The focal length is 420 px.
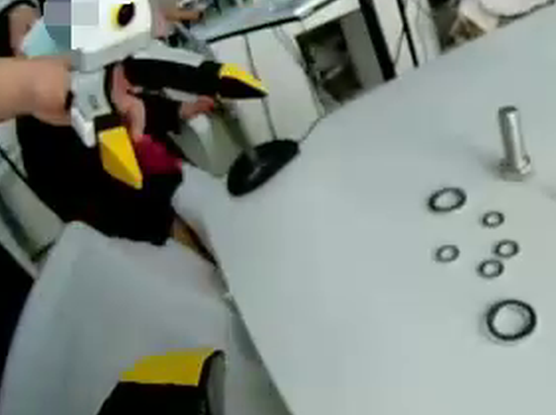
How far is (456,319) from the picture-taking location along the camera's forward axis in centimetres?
25.7

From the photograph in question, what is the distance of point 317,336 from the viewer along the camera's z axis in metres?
0.304

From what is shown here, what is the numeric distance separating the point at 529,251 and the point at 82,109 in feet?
1.192

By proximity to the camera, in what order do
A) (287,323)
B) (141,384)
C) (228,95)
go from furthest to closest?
(228,95) → (287,323) → (141,384)

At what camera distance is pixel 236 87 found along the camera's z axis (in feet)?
1.185

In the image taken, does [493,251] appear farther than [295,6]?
No

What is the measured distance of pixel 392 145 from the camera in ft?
1.522

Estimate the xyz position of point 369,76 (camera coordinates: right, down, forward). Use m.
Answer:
(0.532, -0.806, 2.443)

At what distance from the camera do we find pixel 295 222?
1.418ft

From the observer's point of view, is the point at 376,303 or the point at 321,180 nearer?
the point at 376,303

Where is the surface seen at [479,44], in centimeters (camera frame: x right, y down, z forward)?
(32.8, -28.1, 61.2)

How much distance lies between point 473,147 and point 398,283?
185mm

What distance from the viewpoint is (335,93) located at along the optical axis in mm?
2786

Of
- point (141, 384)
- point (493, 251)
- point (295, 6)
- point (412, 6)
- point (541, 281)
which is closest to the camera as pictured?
point (141, 384)

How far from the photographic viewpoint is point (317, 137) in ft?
1.847

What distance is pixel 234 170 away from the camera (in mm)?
539

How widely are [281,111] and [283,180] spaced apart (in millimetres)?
1658

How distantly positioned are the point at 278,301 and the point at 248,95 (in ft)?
0.582

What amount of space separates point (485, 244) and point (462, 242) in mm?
20

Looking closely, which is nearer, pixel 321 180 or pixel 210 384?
pixel 210 384

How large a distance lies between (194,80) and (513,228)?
0.977 ft

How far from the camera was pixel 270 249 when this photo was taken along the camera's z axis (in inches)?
16.39

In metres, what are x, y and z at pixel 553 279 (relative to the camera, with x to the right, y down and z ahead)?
(0.180, 0.053, 0.236)
